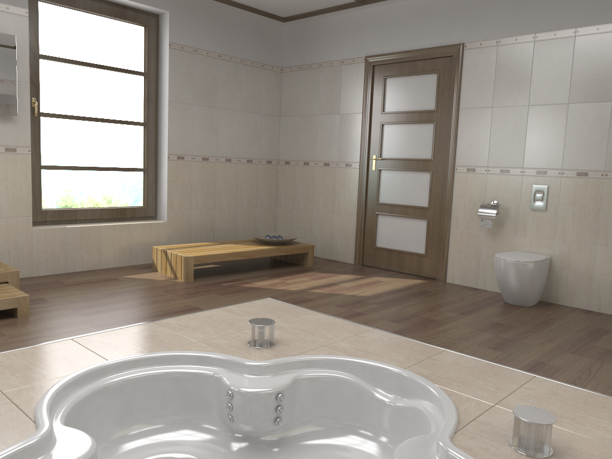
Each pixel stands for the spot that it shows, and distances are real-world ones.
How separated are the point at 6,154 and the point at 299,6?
10.0 feet

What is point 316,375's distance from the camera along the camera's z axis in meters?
2.72

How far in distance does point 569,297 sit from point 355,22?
332 cm

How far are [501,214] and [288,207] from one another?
2541mm

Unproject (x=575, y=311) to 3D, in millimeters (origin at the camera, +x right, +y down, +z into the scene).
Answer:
(2045, 623, 4017)

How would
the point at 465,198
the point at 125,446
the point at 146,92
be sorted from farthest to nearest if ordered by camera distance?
the point at 146,92 > the point at 465,198 > the point at 125,446

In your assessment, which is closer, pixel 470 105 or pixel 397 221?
pixel 470 105

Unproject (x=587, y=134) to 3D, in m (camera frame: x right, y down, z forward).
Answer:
(2.13, -0.72, 4.01)

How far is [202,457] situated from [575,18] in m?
3.99

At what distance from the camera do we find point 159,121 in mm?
5258

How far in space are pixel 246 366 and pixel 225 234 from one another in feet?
10.8

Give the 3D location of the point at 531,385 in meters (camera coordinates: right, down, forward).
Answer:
(1.09, 0.76, 2.56)

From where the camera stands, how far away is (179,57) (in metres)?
5.18

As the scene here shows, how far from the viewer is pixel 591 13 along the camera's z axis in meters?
3.95

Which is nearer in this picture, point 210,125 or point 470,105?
point 470,105

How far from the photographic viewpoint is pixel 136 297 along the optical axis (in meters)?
3.87

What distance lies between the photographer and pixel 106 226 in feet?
15.8

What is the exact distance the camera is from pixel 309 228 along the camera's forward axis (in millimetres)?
6027

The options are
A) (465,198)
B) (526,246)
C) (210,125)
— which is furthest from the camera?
(210,125)

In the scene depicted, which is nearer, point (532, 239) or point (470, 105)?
point (532, 239)

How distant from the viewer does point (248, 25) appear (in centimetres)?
575

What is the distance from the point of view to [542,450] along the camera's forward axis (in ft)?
6.35

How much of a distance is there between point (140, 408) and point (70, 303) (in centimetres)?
132
